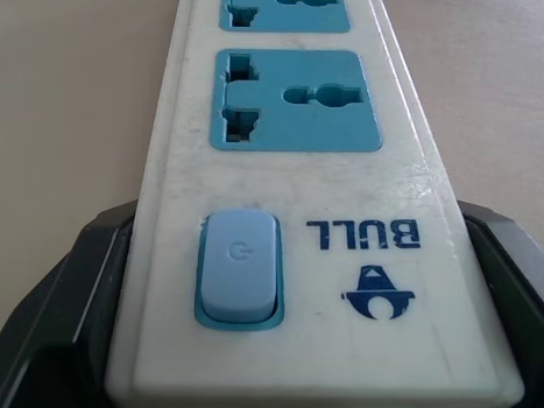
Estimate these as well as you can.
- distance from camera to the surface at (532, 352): 2.5 inches.
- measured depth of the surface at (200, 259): 2.7 inches.
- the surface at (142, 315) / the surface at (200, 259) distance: 0.5 inches.
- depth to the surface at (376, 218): 3.0 inches.
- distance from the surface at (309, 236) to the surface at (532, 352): 1.3 inches.
